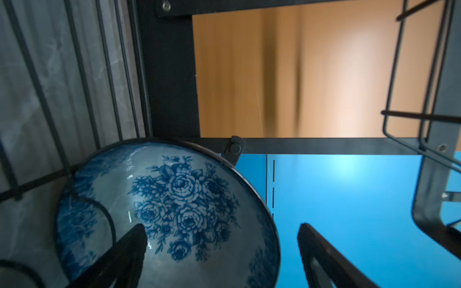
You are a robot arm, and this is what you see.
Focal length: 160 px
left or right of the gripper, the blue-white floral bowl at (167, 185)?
left
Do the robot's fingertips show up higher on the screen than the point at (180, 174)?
no
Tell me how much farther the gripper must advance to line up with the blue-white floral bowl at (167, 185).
0.034 m
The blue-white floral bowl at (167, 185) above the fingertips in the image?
yes
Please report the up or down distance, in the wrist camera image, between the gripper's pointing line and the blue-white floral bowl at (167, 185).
0.003 m up
